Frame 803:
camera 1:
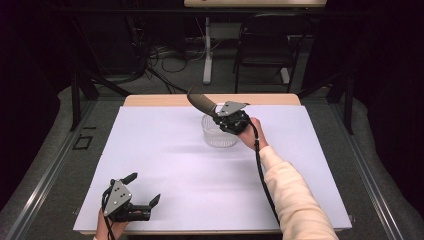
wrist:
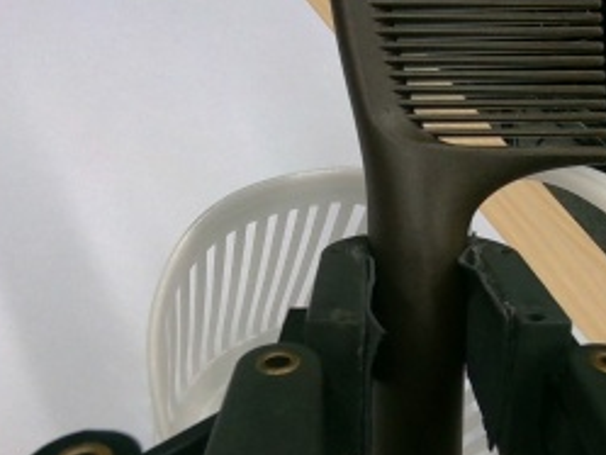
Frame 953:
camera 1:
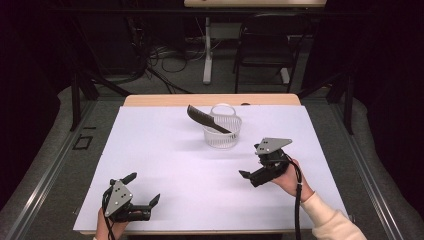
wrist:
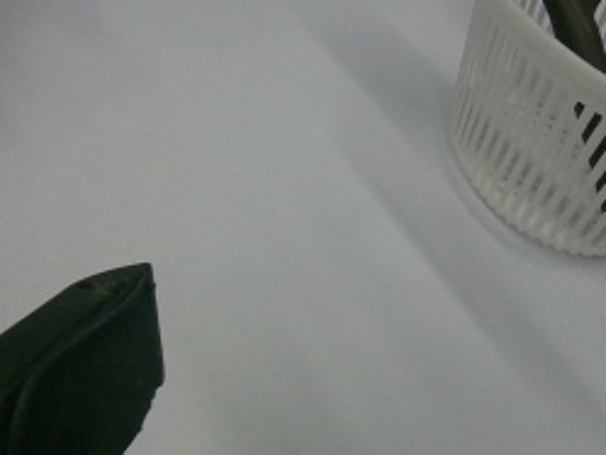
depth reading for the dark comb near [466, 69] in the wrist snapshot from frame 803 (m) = 0.095
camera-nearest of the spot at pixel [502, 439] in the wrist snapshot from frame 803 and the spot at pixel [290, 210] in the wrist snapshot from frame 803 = spot at pixel [502, 439] in the wrist snapshot from frame 803
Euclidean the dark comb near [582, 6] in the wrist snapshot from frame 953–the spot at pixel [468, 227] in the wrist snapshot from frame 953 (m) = 0.109
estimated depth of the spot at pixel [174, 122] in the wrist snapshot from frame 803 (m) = 0.286
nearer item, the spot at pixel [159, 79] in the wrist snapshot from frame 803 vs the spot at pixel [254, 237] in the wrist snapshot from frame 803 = spot at pixel [254, 237] in the wrist snapshot from frame 803
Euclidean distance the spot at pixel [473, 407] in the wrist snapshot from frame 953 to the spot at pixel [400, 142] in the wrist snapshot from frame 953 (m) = 0.142
